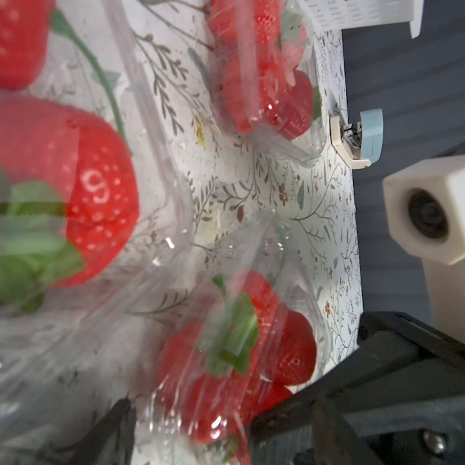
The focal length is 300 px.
Operator: hand lined up w/ the strawberry seen at (220, 13) to within 0.05 metres? (yes/no)
Robot: no
Operator: Along the tool's pointing axis, how far past the tip is the white perforated plastic basket seen at (345, 2)? (in meters)
Robot: 0.288 metres
Operator: Should you shift left or right to be lined up with the white perforated plastic basket seen at (345, 2)?
Robot: right
Operator: what's the forward distance to the strawberry seen at (220, 13) from the fingertips along the tool axis
(in meters)
Robot: 0.133 metres
